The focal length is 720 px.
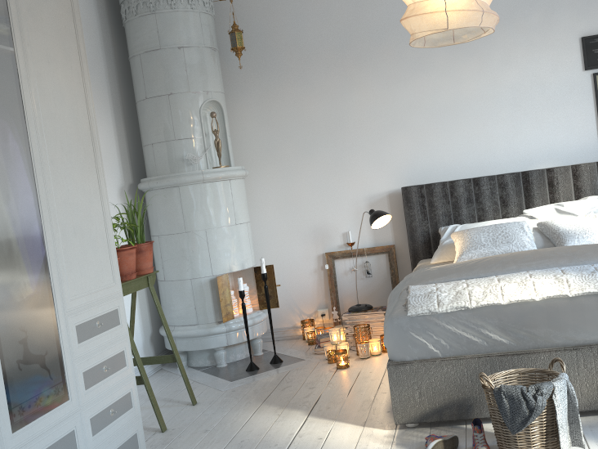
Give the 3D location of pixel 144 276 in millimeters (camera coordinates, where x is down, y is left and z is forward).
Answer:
(285, 854, 4065)

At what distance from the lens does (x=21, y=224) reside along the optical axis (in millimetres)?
3403

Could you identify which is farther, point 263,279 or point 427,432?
point 263,279

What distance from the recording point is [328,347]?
15.5ft

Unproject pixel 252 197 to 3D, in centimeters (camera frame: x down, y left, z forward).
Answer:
(-21, 36, 558)

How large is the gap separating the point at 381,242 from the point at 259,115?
1.33 m

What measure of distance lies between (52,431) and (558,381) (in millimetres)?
1878

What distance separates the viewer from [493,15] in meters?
2.37

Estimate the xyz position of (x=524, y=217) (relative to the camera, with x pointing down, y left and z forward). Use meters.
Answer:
(-0.04, -1.51, 4.79)

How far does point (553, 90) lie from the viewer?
5.02 meters

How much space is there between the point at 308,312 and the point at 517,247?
184cm

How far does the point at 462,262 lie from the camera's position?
13.6 feet

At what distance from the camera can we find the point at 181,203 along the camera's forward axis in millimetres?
4893

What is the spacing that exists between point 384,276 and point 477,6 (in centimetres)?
326

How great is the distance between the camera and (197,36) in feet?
16.3

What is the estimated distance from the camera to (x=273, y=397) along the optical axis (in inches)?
160

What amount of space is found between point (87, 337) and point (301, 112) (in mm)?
2888

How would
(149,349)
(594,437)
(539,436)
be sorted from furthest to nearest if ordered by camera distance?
1. (149,349)
2. (594,437)
3. (539,436)

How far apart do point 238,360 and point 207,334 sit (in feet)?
1.10

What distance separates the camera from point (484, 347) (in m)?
3.11

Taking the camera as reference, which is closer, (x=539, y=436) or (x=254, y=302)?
(x=539, y=436)

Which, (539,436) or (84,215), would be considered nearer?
(539,436)

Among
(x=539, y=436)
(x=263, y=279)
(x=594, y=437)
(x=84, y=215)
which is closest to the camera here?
(x=539, y=436)
